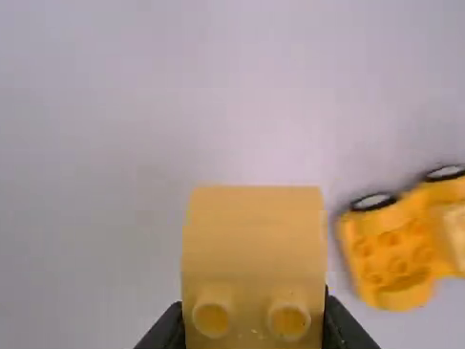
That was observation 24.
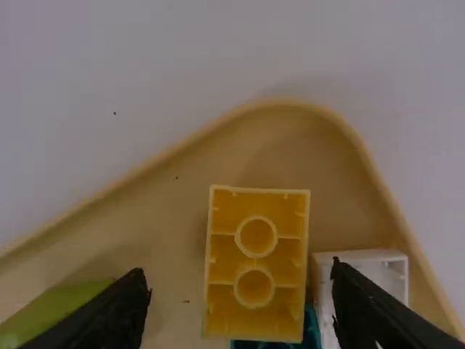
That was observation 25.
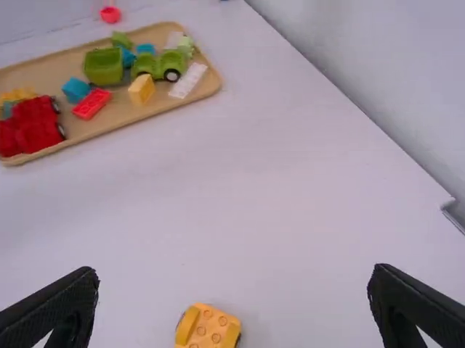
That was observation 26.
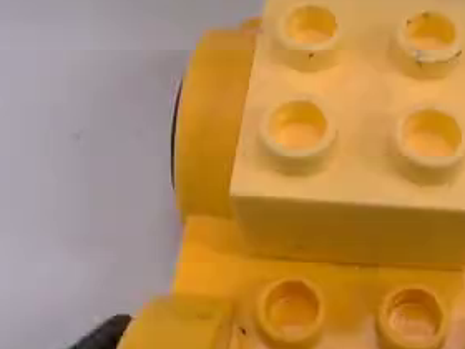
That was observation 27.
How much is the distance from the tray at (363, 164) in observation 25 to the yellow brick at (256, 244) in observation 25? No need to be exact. Roughly 5 cm in a straight line.
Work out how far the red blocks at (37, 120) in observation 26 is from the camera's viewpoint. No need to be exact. Roughly 43 cm.
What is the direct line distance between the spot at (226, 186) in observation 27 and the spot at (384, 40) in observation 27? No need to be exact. About 3 cm.
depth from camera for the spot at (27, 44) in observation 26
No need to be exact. That's 62 cm.
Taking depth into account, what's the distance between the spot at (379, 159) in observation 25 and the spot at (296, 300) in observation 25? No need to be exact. Approximately 7 cm.
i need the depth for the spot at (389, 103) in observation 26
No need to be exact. Roughly 44 cm.
